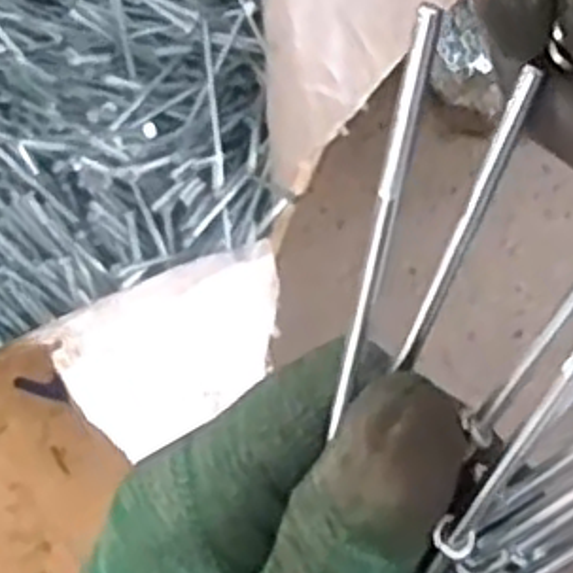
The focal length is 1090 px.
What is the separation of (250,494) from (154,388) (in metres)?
0.387

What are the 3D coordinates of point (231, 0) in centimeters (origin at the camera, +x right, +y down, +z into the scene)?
(-3.4, -17.7, 67.0)

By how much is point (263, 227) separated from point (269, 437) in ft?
1.482

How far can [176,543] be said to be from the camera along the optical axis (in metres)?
0.217

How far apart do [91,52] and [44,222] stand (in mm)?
111

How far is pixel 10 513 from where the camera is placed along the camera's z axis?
0.645 m

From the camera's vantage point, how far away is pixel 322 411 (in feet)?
0.700

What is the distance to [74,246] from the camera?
0.649 m

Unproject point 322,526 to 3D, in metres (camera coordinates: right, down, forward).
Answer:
(0.007, 0.043, 0.200)

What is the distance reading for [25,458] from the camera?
633 mm

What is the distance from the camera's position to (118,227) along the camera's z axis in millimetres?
651

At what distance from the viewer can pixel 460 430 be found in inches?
8.07

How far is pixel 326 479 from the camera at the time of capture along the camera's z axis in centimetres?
20.6

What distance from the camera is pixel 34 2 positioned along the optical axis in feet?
2.208

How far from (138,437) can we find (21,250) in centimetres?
14.0

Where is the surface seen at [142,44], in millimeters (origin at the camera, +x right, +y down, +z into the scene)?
(-88, -149, 670)
